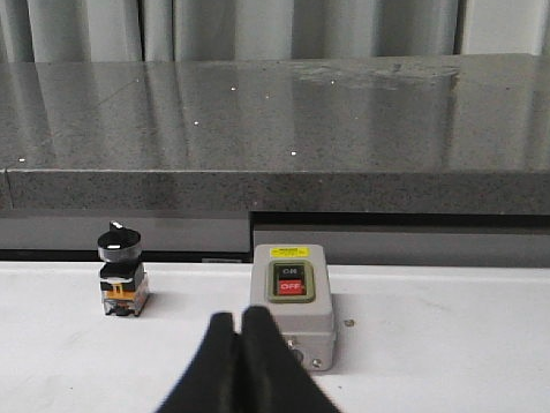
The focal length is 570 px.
Q1. What distance is the spot at (203,223) from the camera at?
A1. 534 mm.

Q2. Tell me how far into the scene the spot at (420,219) sits, measured from the camera.
A2. 523 mm.

Q3. Can you tell how far the spot at (522,58) is from the camera?
A3. 1010 mm.

Q4. Which is closer: the spot at (83,300), the spot at (266,14)?
A4. The spot at (83,300).

Q5. Estimate the distance between the camera and the spot at (449,40).
A5. 1081 mm.

Q6. From where this photo was taken, how far away is the spot at (304,13)?
A6. 1089 mm.

